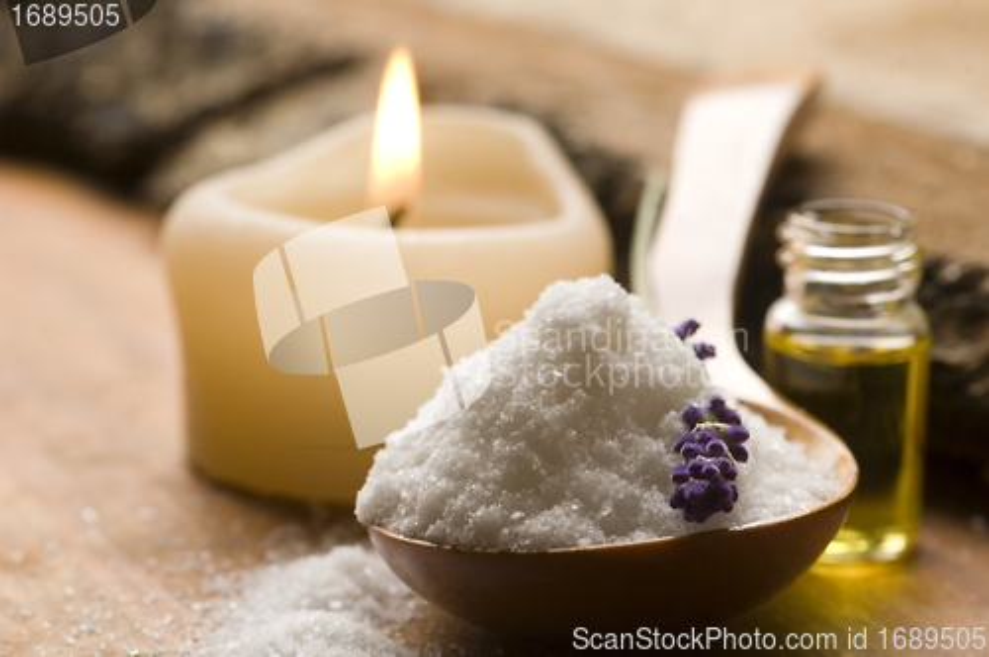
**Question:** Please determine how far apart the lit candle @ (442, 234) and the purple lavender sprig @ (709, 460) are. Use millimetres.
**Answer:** 66 mm

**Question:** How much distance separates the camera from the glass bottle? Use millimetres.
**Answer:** 234 mm

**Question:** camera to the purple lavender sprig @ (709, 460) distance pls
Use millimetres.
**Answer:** 188 mm

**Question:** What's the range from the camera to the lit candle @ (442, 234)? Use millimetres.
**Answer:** 236 mm

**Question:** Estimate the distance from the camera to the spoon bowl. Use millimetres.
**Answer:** 184 mm

